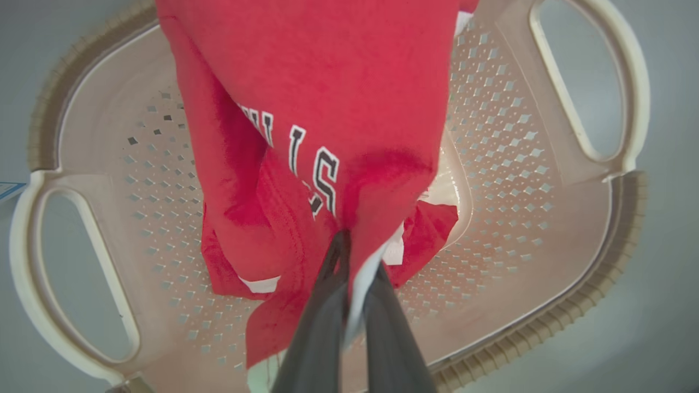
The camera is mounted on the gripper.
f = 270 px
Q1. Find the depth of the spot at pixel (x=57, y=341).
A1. ~12.3 cm

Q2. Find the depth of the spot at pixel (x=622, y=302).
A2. ~30.8 cm

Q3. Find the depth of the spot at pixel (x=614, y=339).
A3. ~30.5 cm

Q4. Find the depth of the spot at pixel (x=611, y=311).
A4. ~30.4 cm

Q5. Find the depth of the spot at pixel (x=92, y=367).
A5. ~12.2 cm

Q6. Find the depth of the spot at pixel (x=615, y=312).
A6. ~30.6 cm

